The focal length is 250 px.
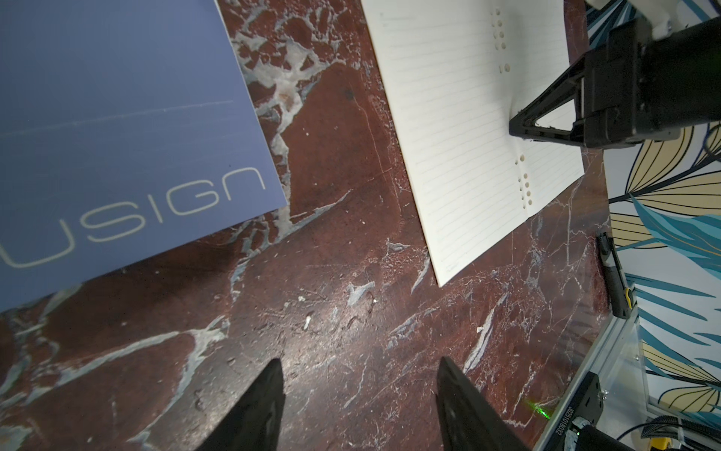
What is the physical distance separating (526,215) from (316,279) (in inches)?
9.92

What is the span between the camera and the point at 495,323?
0.868 feet

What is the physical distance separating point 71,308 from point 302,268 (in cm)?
10.2

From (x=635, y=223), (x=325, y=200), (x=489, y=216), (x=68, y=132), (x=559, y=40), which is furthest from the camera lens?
(x=635, y=223)

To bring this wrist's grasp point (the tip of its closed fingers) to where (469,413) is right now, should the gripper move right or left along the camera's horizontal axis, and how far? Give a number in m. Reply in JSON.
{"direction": "right", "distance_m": 0.029}

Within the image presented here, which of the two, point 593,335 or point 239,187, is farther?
point 593,335

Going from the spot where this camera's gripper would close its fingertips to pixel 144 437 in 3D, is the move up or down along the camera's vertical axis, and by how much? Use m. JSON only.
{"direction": "down", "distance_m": 0.046}

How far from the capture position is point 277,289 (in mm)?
151

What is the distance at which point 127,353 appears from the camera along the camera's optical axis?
0.118 metres

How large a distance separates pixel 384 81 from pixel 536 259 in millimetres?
265

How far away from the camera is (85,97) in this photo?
0.106m

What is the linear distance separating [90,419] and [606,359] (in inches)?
24.56

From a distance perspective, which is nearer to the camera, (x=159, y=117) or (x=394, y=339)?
(x=159, y=117)

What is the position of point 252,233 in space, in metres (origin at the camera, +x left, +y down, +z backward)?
(0.061, 0.005, -0.144)

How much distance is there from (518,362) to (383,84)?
0.312 m

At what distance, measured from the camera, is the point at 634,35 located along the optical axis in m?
0.154

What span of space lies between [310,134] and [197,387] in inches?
5.74

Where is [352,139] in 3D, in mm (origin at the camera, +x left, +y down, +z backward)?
(5, -54, -173)

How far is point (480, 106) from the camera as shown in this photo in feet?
0.774

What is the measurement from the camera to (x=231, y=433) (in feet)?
0.204

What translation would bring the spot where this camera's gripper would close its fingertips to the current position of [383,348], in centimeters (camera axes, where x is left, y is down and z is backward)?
(-1.9, 3.8, -9.7)

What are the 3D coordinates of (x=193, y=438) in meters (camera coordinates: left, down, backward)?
(0.087, 0.105, -0.132)

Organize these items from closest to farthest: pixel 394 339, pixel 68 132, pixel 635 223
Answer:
1. pixel 68 132
2. pixel 394 339
3. pixel 635 223

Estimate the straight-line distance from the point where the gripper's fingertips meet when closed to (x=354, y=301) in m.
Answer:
0.082

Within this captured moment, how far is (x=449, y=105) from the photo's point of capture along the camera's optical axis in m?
0.217

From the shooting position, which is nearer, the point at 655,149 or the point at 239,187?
the point at 239,187

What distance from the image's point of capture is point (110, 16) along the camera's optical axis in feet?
0.361
